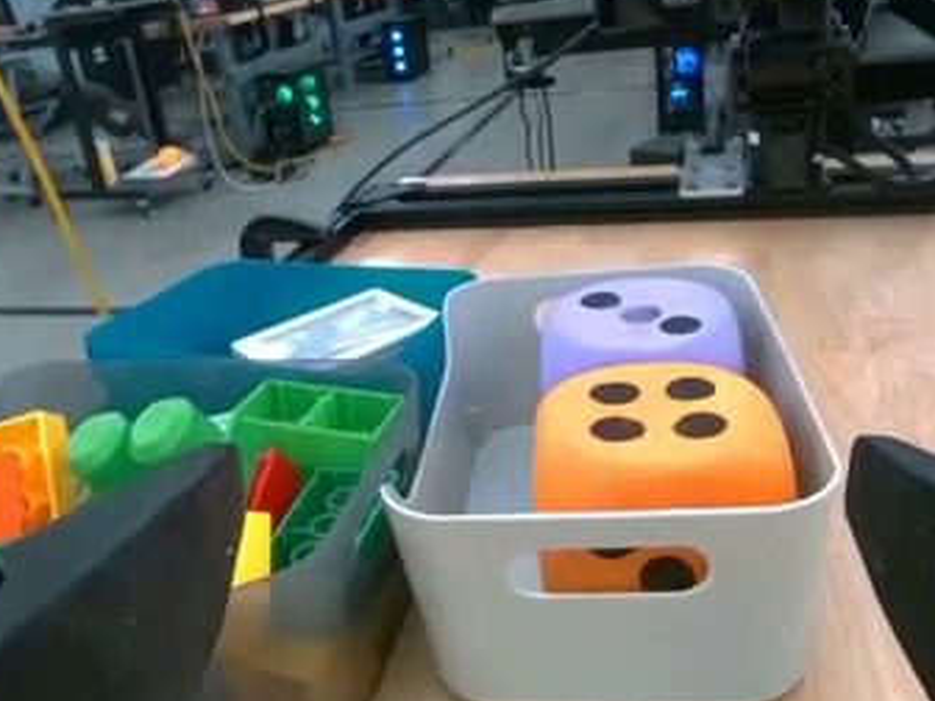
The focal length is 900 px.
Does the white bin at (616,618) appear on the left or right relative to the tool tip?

Going by the photo, right.

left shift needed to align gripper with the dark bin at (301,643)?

Yes.

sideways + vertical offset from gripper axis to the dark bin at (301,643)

The gripper should go 0.056 m left and 0.126 m down.

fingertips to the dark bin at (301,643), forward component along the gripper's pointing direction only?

Approximately 0.118 m.

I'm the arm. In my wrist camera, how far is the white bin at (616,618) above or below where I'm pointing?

Target offset 0.123 m down.

